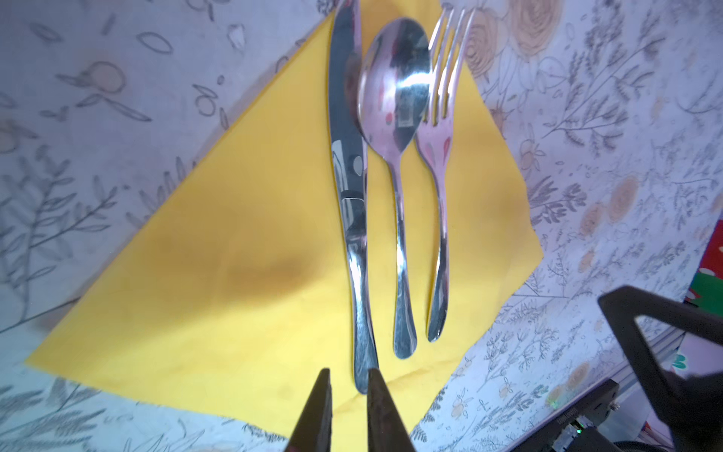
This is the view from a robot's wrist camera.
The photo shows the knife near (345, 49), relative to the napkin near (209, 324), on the right.
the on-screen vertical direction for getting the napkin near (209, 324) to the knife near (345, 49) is up
